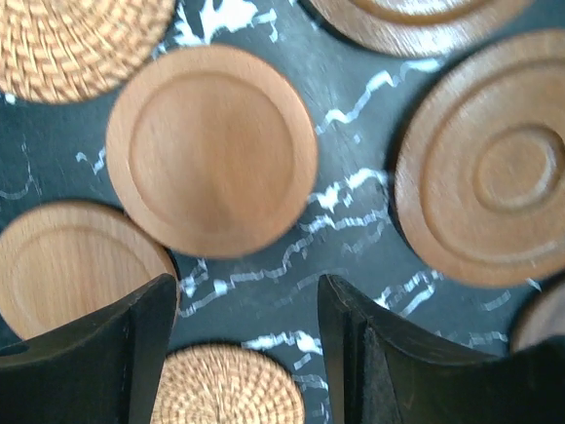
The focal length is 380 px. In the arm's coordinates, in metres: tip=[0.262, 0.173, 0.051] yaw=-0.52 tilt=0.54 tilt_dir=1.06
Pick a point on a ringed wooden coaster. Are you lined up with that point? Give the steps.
Ringed wooden coaster: pixel (487, 165)
Going straight down, the gripper lands at: (248, 251)
Error right in the picture ≈ 0.105 m
Error up in the picture ≈ 0.040 m
Picture right, in the arm's axes = (cos(yaw), sin(yaw)) = (cos(-0.52), sin(-0.52)) = (0.868, -0.497)
Picture up, in the arm's axes = (-sin(yaw), cos(yaw)) = (0.497, 0.868)
Move = error right * picture right + error up * picture up = 0.105 * (0.868, -0.497) + 0.040 * (0.497, 0.868) = (0.111, -0.017) m
Goal = tip + move = (0.262, 0.173) + (0.111, -0.017) = (0.373, 0.156) m
Length of the move = sqrt(0.111^2 + (-0.017)^2) = 0.112 m
Lined up (within 0.02 m)? 0.112 >= 0.02, so no
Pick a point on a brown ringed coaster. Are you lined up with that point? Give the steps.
Brown ringed coaster: pixel (67, 258)
Going straight down, the gripper lands at: (248, 251)
Error right in the picture ≈ -0.085 m
Error up in the picture ≈ -0.005 m
Picture right, in the arm's axes = (cos(yaw), sin(yaw)) = (cos(-0.52), sin(-0.52)) = (0.868, -0.497)
Picture up, in the arm's axes = (-sin(yaw), cos(yaw)) = (0.497, 0.868)
Move = error right * picture right + error up * picture up = -0.085 * (0.868, -0.497) + (-0.005) * (0.497, 0.868) = (-0.076, 0.038) m
Goal = tip + move = (0.262, 0.173) + (-0.076, 0.038) = (0.186, 0.211) m
Length of the move = sqrt((-0.076)^2 + 0.038^2) = 0.085 m
Lined up (within 0.02 m)? 0.085 >= 0.02, so no
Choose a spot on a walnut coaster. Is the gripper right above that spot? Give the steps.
Walnut coaster: pixel (212, 146)
Going straight down, the gripper lands at: (248, 251)
Error right in the picture ≈ -0.014 m
Error up in the picture ≈ 0.047 m
Picture right, in the arm's axes = (cos(yaw), sin(yaw)) = (cos(-0.52), sin(-0.52)) = (0.868, -0.497)
Picture up, in the arm's axes = (-sin(yaw), cos(yaw)) = (0.497, 0.868)
Move = error right * picture right + error up * picture up = -0.014 * (0.868, -0.497) + 0.047 * (0.497, 0.868) = (0.011, 0.048) m
Goal = tip + move = (0.262, 0.173) + (0.011, 0.048) = (0.273, 0.221) m
Length of the move = sqrt(0.011^2 + 0.048^2) = 0.049 m
Lined up (within 0.02 m)? 0.049 >= 0.02, so no
